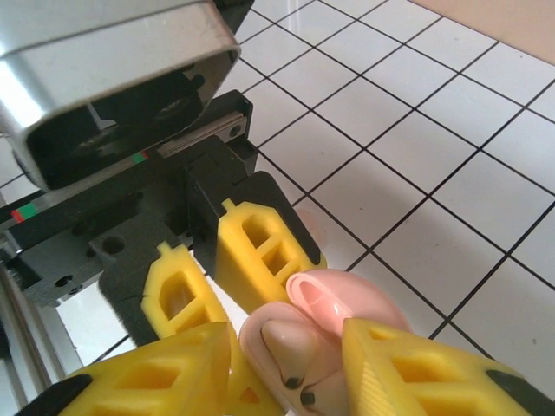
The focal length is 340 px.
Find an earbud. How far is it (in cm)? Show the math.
Position in the image: (291, 342)
Edge pixels: (274, 358), (317, 338)
Span in the image = sqrt((317 - 274)^2 + (358 - 338)^2) = 47 px
Real span: about 1.4 cm
Depth = focal length * real span / span in the image = 340 * 1.4 / 47 = 10.1 cm
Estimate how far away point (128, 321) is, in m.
0.091
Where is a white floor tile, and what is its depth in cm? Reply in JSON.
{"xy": [490, 197], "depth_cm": 38.9}
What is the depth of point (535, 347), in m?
0.309
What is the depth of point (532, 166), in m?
0.403
